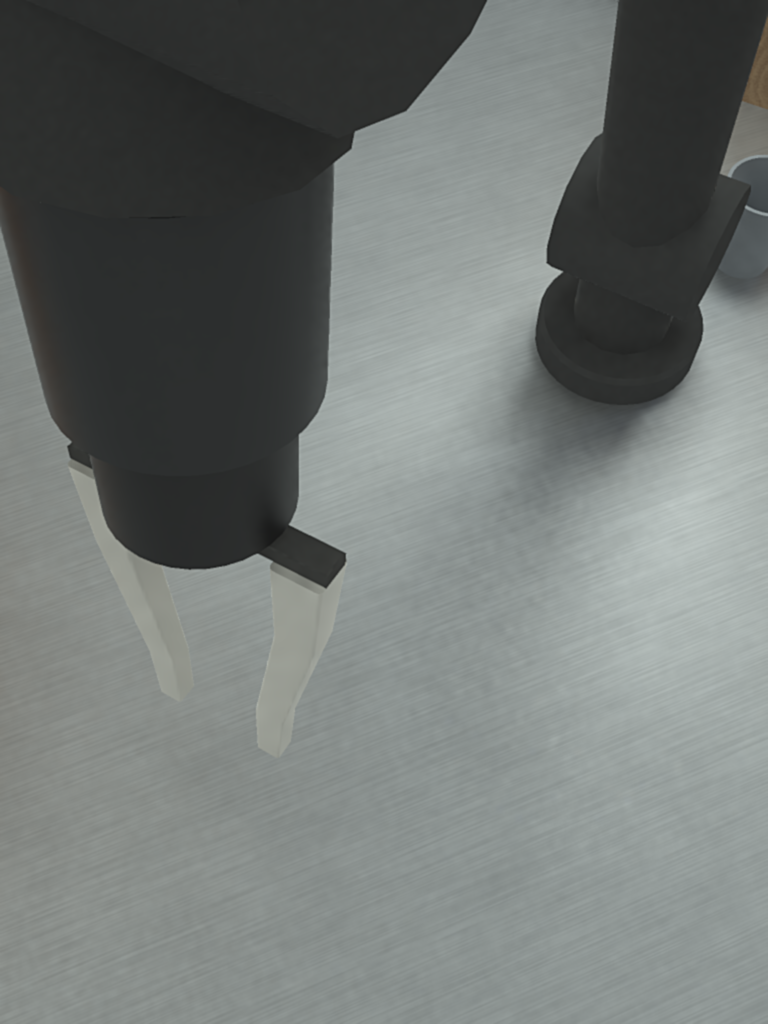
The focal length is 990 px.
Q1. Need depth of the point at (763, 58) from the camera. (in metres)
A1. Roughly 0.95 m.

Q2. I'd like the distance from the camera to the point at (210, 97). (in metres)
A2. Roughly 0.16 m.

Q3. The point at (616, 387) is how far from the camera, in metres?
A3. Roughly 0.80 m.

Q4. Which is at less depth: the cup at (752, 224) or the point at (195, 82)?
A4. The point at (195, 82).

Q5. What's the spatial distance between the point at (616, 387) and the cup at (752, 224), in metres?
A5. Roughly 0.18 m.

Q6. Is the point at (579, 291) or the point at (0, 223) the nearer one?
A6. The point at (0, 223).

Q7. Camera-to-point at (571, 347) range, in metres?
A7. Roughly 0.81 m.

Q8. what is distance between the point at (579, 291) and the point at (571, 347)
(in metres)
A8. Roughly 0.05 m.

